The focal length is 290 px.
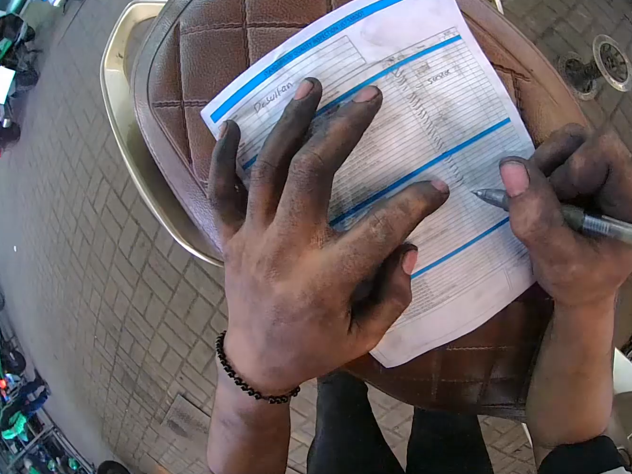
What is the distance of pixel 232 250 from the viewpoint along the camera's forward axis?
0.152m

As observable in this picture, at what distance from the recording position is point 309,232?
0.129m

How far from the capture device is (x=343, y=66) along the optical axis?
0.424 feet

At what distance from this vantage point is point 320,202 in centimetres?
12.5

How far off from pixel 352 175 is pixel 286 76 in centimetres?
6.3

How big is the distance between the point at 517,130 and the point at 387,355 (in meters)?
0.165

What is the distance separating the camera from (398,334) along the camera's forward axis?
0.177m

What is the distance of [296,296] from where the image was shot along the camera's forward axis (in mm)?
124

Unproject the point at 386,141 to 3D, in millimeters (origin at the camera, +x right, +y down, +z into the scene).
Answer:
(34, -48, 138)

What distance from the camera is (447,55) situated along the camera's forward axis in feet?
0.390

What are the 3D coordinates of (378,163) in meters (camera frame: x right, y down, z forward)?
(0.031, -0.037, 0.142)

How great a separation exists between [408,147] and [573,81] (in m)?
1.173

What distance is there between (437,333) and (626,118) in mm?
1404

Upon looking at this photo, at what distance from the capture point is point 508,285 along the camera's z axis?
0.158m

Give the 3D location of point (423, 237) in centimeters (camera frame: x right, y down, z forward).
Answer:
(5.7, 0.0, 15.0)

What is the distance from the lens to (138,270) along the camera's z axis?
123.3 cm
